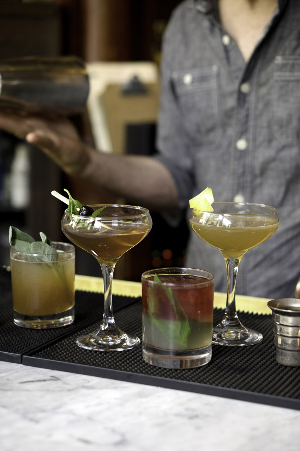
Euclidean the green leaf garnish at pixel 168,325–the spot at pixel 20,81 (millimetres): 470
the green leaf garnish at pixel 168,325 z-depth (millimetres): 760
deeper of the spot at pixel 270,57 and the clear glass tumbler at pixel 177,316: spot at pixel 270,57
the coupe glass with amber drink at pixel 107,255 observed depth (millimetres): 844
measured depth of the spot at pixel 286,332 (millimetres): 764
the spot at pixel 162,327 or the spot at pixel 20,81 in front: spot at pixel 162,327
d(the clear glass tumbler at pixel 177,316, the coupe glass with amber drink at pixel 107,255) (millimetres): 122
